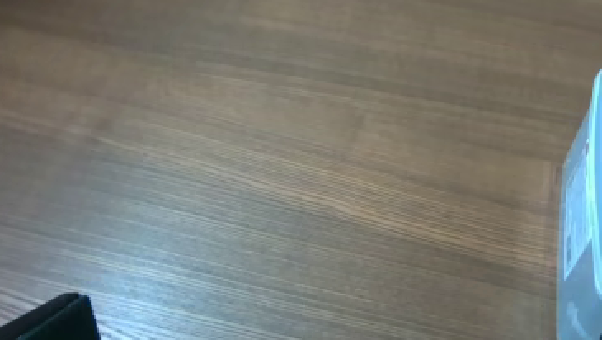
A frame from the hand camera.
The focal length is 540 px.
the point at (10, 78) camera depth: 49.4 cm
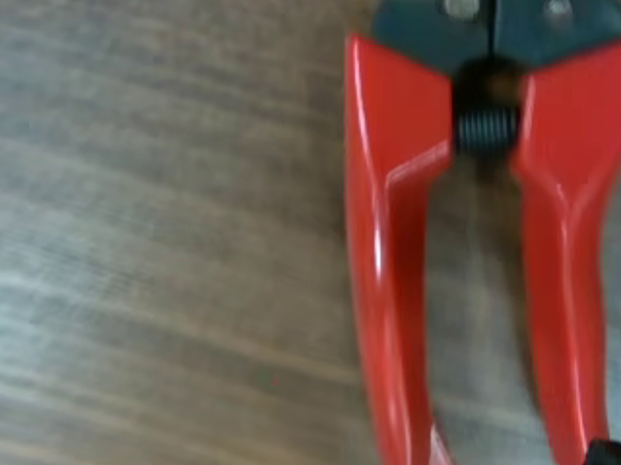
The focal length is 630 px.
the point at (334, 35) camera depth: 12.1 cm
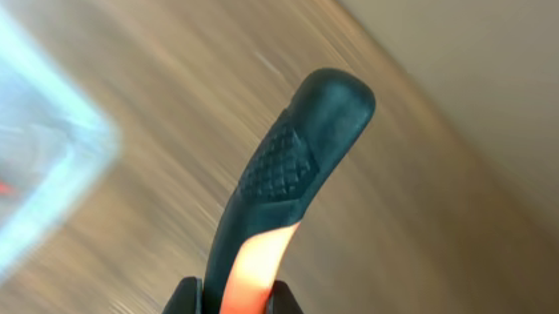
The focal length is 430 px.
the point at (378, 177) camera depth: 44.7 cm
